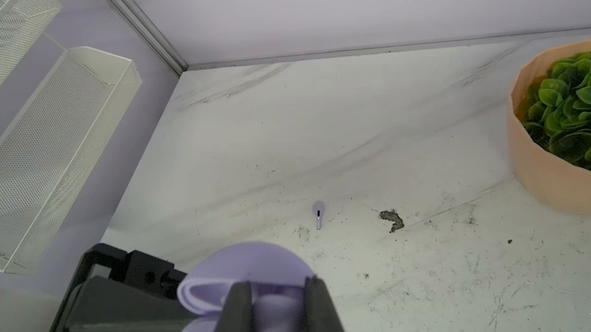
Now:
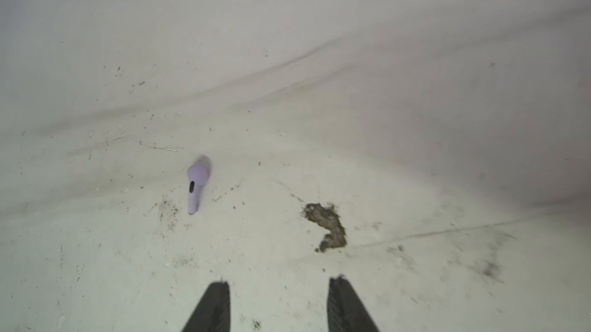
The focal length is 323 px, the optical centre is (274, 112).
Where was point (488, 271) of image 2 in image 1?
[470, 222]
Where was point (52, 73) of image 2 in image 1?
[211, 174]
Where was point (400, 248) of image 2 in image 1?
[430, 221]
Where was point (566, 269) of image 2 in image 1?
[501, 213]
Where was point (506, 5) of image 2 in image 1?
[452, 111]
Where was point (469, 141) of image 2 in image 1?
[450, 169]
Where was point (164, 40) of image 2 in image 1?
[283, 148]
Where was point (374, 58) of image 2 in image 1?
[398, 141]
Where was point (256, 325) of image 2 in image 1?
[366, 275]
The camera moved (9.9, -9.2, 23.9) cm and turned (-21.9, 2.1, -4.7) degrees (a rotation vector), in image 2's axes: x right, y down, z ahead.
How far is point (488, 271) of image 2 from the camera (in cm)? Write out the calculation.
Match in image 1: (470, 222)
Lens distortion: small, but non-square pixels can throw off triangulation
Depth ≈ 17.0 cm
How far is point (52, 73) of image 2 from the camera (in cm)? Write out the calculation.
Match in image 1: (211, 174)
Lens distortion: small
Without the rotation = (211, 174) rotated by (21.9, -2.1, 4.7) degrees = (198, 43)
Disparity in x = 198 − 52 = 146 px
Pixels from centre = 198 − 274 = -76 px
Depth = (focal length × move right − pixels from centre × move ahead) ÷ disparity = (323 × 9.9 − (-76) × 23.9) ÷ 146 = (3197.7 − (-1816.4)) ÷ 146 = 5014.1 ÷ 146 = 34.3 cm
